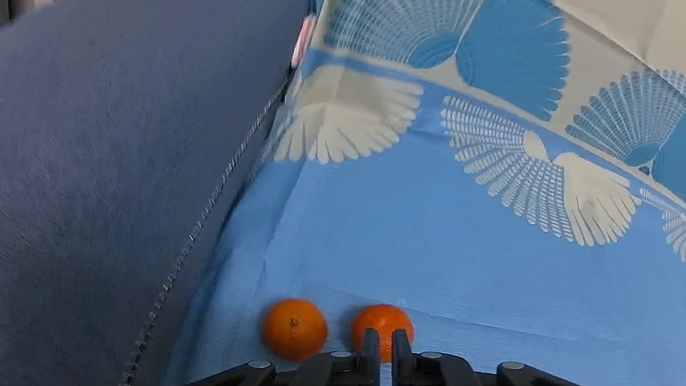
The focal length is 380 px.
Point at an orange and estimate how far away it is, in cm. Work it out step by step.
Location: (292, 326)
Edge pixels: (270, 349), (318, 309)
Size in pixels = sqrt((318 - 270)^2 + (349 - 309)^2) = 62 px
Real size ≈ 3.7 cm
Distance = focal length * real size / size in pixels = 380 * 3.7 / 62 = 22.7 cm
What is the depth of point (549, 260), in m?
0.327
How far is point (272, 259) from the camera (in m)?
0.255
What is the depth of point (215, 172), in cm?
22.8
